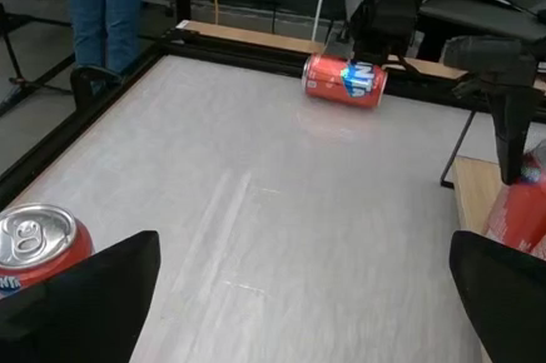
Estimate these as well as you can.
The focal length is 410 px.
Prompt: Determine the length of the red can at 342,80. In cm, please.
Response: Around 12.1cm, longest side.

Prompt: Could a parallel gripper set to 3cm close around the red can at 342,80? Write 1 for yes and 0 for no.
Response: 0

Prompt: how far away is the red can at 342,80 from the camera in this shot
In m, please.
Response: About 0.601m from the camera.

